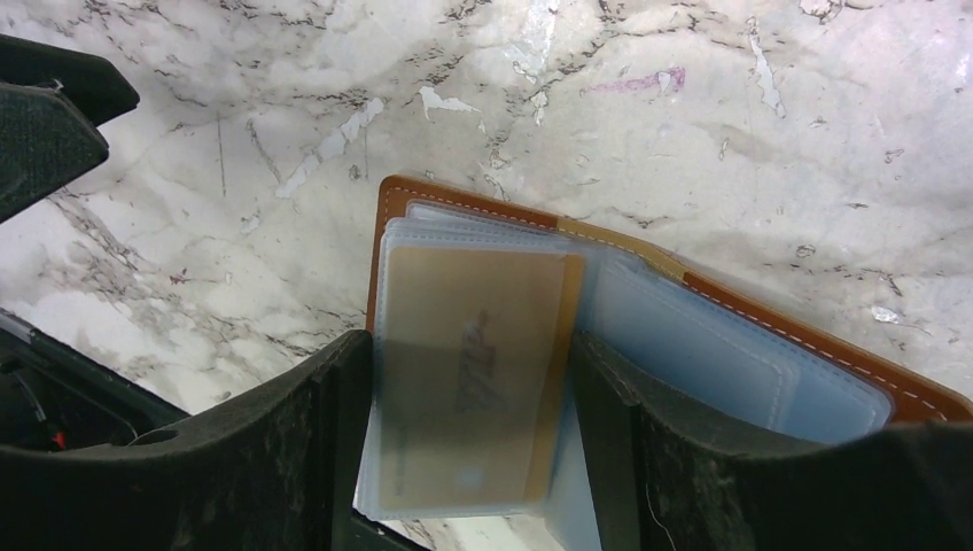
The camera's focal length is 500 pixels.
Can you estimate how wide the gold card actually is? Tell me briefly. A grasp on the gold card requires a jaw opening of about 5.3 cm.
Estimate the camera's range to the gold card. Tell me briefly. Along the camera's viewing axis, the gold card is 14.0 cm out.
